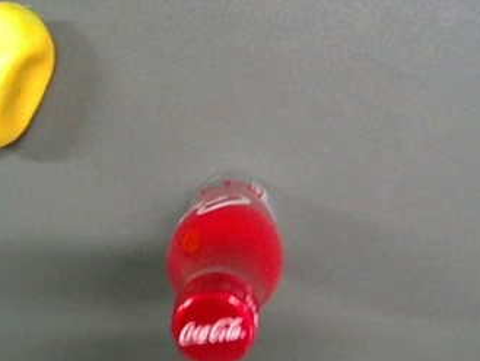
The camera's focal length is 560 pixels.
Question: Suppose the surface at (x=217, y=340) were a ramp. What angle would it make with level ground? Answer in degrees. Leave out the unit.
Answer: 4

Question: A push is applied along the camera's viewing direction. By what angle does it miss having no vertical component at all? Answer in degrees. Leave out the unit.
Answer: 82

